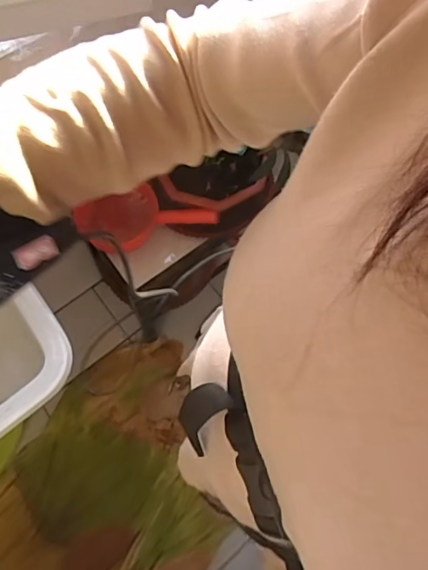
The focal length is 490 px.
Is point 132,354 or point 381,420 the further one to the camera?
point 132,354

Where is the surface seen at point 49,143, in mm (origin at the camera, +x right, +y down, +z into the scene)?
(-93, -81, 262)

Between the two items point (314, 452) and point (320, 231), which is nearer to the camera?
point (320, 231)

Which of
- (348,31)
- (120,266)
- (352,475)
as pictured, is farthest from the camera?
(120,266)

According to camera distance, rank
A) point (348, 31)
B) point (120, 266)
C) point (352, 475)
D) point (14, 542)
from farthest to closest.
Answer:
point (14, 542), point (120, 266), point (352, 475), point (348, 31)

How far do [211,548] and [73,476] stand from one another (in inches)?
16.03

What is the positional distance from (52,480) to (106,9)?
122.7 centimetres

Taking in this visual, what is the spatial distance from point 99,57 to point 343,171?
0.17 metres

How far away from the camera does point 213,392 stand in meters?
0.43

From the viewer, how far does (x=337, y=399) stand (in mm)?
262

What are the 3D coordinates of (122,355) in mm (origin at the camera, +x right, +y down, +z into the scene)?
(-281, 204, 1522)

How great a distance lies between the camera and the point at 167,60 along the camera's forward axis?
292 millimetres

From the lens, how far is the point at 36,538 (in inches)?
53.85

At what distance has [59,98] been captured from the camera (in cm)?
26.7

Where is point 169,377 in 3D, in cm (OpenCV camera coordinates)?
(-13.5, 25.9, 149.3)

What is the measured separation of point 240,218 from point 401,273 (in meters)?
0.87

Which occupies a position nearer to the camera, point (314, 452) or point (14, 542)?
point (314, 452)

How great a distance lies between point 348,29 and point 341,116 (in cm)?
4.4

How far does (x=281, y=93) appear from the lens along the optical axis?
10.48 inches

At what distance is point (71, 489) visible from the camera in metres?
1.40

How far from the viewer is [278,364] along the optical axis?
0.29 m

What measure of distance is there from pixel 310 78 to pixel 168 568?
1.40 m

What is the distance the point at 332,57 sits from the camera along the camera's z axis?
0.778ft
